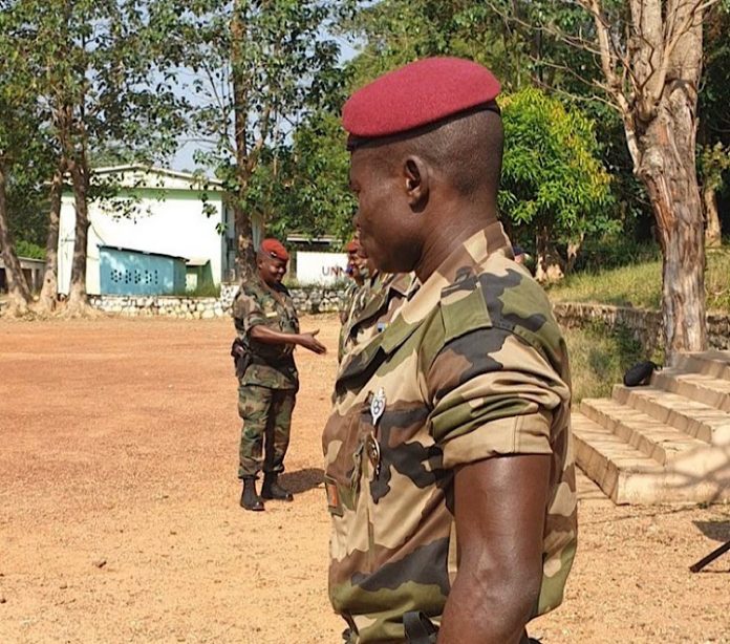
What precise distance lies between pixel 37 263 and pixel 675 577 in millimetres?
51899

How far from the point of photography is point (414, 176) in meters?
1.74

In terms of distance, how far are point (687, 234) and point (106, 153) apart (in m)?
28.3

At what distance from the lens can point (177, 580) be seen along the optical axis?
5.84 metres

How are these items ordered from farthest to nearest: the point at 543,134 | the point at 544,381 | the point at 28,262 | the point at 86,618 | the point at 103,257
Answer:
the point at 28,262 > the point at 103,257 > the point at 543,134 > the point at 86,618 > the point at 544,381

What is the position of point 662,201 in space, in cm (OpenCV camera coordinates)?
(283, -114, 1070)

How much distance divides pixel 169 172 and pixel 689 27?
3729 centimetres

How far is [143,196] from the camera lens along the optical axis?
4662 centimetres

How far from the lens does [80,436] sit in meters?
11.0

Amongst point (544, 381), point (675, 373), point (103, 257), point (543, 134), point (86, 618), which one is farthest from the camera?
point (103, 257)

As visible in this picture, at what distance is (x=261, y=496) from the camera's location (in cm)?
782

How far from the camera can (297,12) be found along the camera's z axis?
32.6 meters

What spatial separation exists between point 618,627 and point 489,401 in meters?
3.79

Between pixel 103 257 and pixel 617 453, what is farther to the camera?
pixel 103 257

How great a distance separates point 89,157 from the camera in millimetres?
38719

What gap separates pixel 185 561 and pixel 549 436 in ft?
16.3

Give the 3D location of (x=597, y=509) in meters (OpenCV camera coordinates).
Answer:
(1.49, 1.20, 7.21)

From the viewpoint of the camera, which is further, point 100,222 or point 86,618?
point 100,222

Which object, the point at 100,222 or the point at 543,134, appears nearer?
the point at 543,134

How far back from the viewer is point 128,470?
9.15m

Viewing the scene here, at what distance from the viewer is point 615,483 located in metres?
7.41

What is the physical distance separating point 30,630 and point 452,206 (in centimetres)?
396

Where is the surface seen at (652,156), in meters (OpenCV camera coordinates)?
(2.71, -1.55, 10.57)
